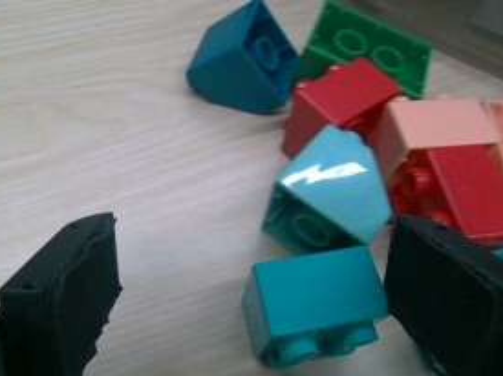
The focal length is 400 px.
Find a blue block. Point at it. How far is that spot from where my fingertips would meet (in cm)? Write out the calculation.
Where the fingertips would meet: pixel (253, 245), depth ≈ 11.4 cm
Blue block: pixel (244, 61), depth ≈ 14.6 cm
Forward = object depth − fingertip depth = 14.6 − 11.4 = 3.2 cm
Right of the fingertips ≈ 0.0 cm
Down from the fingertips ≈ -6.6 cm
Total distance = √(forward² + right² + down²) = √(3.2² + 0.0² + (-6.6)²) = 7.3 cm
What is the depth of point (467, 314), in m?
0.070
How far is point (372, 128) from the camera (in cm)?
14.2
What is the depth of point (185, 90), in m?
0.174
